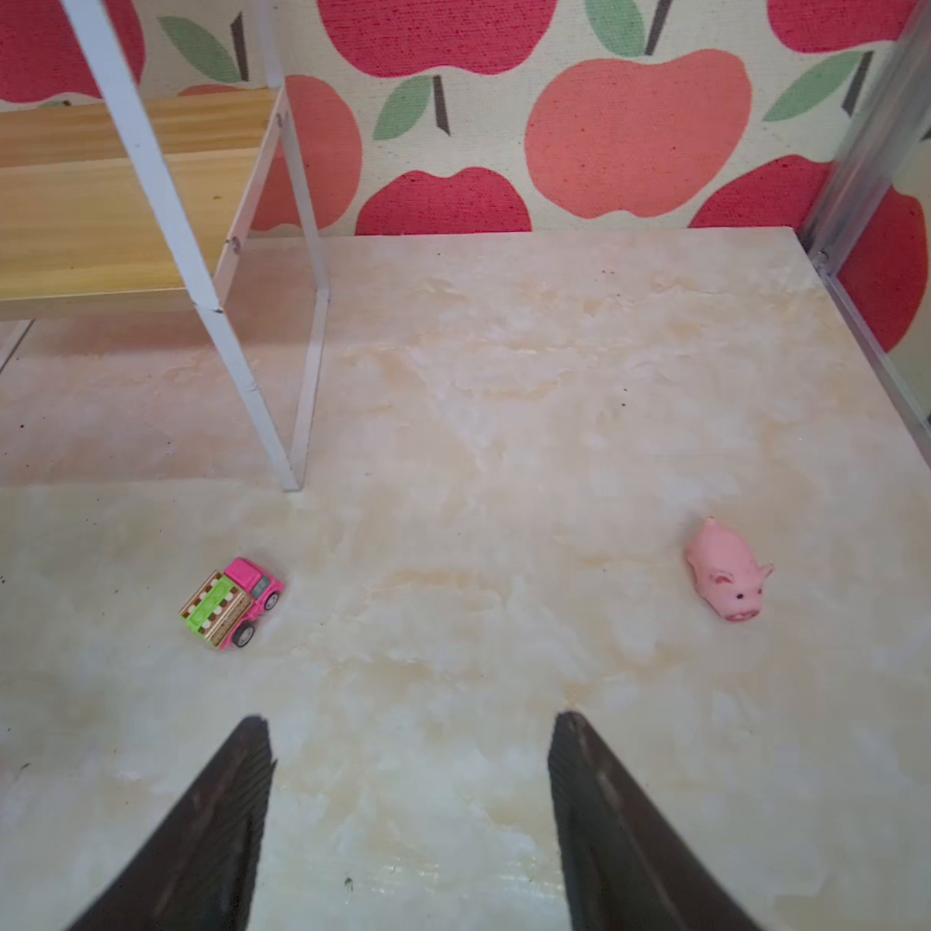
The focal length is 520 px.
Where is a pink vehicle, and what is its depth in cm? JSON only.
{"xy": [239, 596], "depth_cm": 28.1}
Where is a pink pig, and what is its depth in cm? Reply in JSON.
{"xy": [730, 573], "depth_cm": 27.4}
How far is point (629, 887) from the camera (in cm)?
6.4
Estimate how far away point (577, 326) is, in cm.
42.8
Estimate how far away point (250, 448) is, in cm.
38.1
